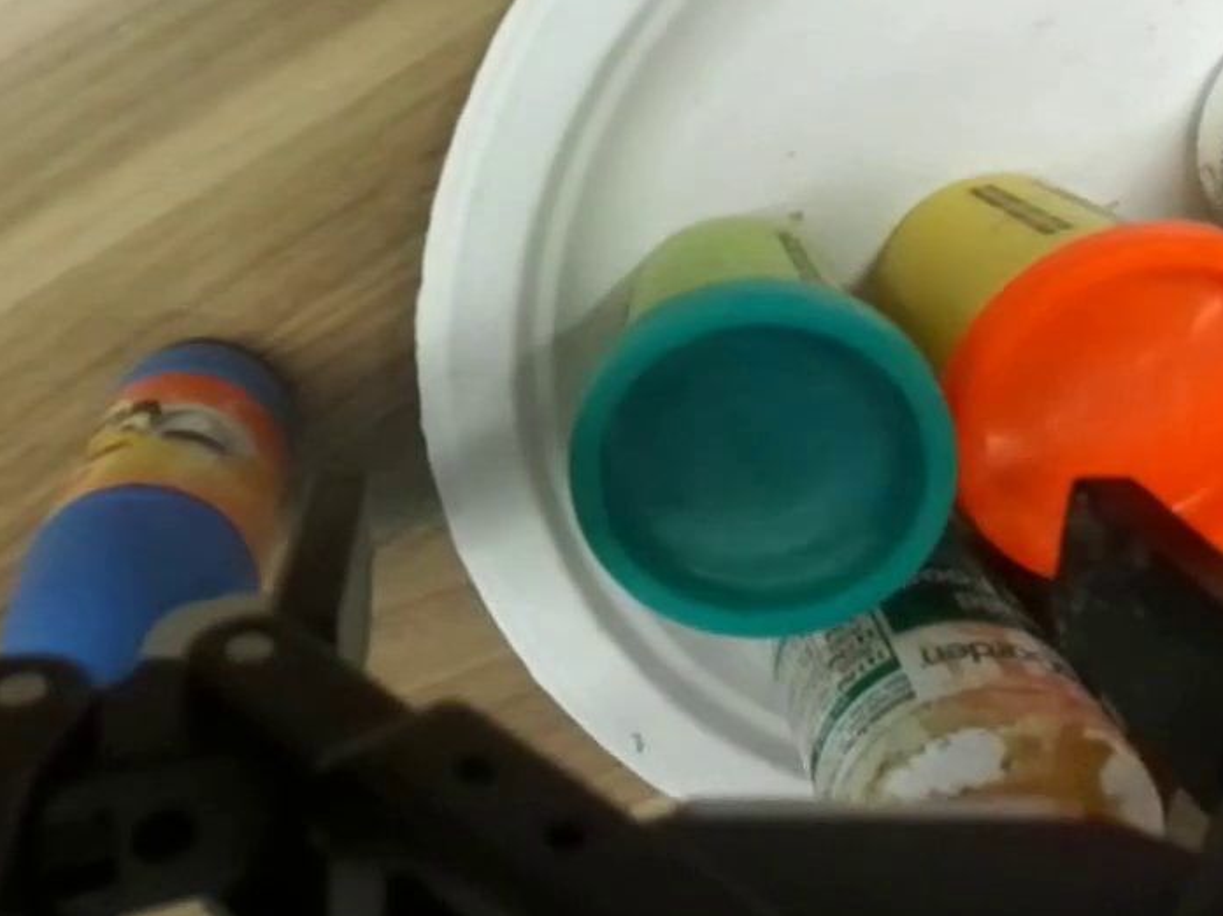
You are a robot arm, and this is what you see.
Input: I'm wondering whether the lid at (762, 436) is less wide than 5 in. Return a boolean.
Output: true
